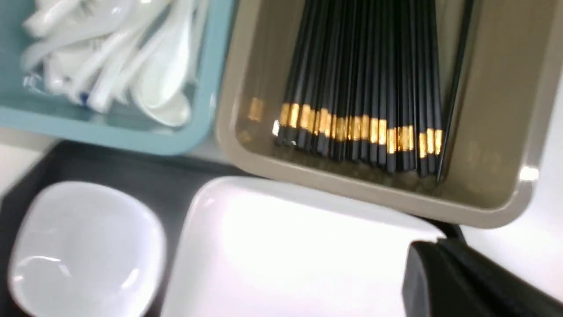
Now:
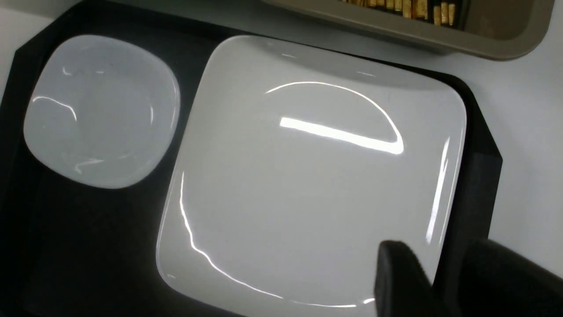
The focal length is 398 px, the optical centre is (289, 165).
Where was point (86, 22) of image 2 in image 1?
[68, 161]
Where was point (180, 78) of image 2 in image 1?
[164, 218]
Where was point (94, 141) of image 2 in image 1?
[80, 286]
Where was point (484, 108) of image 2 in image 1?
[473, 237]
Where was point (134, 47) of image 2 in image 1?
[117, 195]
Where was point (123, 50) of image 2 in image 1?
[106, 197]
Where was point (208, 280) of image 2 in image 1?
out of view
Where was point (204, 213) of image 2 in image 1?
out of view
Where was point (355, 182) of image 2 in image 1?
out of view
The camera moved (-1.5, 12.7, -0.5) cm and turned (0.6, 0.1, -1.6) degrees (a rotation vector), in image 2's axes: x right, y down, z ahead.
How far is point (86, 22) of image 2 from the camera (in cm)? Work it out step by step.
Same point in image 1: (68, 161)
Lens distortion: small
Corrected for the turn = (68, 161) rotated by (-0.6, -0.1, 1.6) degrees = (67, 159)
Parallax in y = 159 - 22 = 137 px
Pixels from centre = 159 - 165 = -6 px
Depth = (focal length * move down - pixels from centre * move ahead) / parallax = (398 * 12.7 - (-6) * (-0.5)) / 137 = (5054.6 - 3) / 137 = 5051.6 / 137 = 36.9 cm
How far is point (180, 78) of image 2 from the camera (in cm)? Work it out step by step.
Same point in image 1: (164, 218)
Lens distortion: small
Corrected for the turn = (164, 218) rotated by (-0.6, -0.1, 1.6) degrees = (162, 219)
Parallax in y = 219 - 78 = 141 px
Pixels from centre = 219 - 165 = 54 px
Depth = (focal length * move down - pixels from centre * move ahead) / parallax = (398 * 12.7 - 54 * (-0.5)) / 141 = (5054.6 - (-27)) / 141 = 5081.6 / 141 = 36.0 cm
